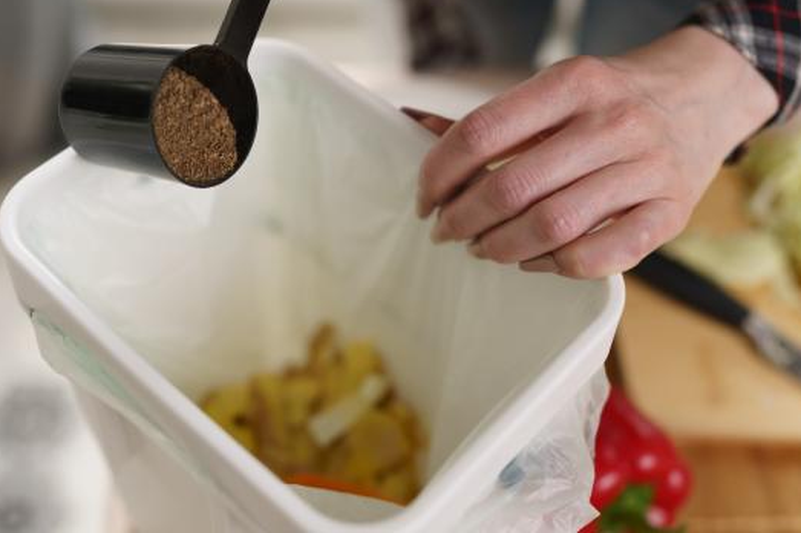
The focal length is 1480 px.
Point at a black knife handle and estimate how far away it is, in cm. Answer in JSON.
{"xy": [689, 288], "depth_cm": 77.6}
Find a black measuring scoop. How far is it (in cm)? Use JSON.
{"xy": [141, 68], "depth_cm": 53.8}
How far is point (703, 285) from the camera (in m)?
0.775
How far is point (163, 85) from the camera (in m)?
0.540
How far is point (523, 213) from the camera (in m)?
0.532
